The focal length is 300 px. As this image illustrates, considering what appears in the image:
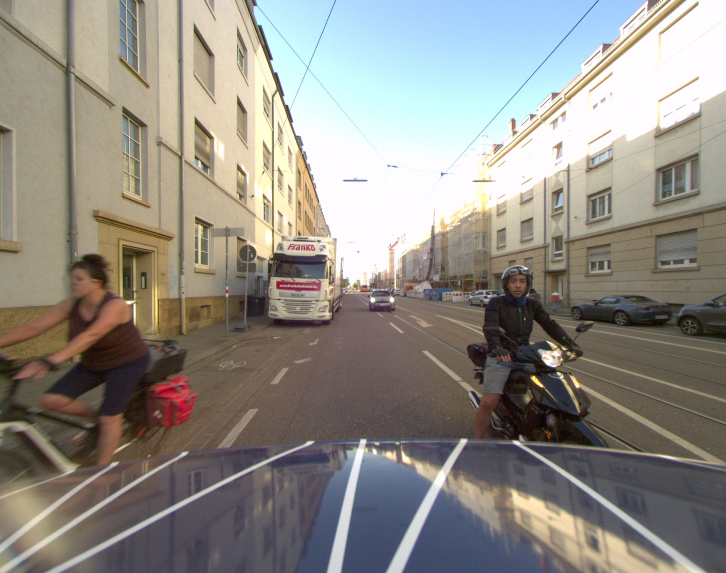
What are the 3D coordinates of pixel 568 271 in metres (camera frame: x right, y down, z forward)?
(13.86, -1.01, 20.08)

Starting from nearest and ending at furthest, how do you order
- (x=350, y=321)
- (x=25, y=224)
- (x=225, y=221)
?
(x=25, y=224), (x=225, y=221), (x=350, y=321)

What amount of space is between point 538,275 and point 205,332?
76.8 feet

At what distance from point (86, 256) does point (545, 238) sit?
84.4ft

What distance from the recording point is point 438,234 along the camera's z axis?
143 feet

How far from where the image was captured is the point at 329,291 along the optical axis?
11742 millimetres

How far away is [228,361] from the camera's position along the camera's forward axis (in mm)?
6753

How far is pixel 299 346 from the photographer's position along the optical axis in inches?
344

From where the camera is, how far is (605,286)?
17.2m

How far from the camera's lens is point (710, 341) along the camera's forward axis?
9182mm

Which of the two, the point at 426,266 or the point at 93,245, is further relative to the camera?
the point at 426,266

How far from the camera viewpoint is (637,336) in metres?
10.1

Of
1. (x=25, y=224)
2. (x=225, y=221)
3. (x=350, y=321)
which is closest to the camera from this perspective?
(x=25, y=224)

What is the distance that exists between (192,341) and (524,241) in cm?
2545

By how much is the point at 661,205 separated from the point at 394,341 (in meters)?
15.1

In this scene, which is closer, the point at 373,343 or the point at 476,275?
the point at 373,343

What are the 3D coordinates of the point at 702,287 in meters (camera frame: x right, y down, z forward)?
(14.25, 0.08, 12.43)

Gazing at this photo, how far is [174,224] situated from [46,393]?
861 cm

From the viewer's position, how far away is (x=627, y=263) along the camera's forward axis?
51.8ft

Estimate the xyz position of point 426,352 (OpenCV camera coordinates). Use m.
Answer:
(1.59, 1.67, 7.41)

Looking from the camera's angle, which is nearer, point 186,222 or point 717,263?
point 186,222

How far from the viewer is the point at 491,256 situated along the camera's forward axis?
102ft

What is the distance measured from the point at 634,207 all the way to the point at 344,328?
16.3m
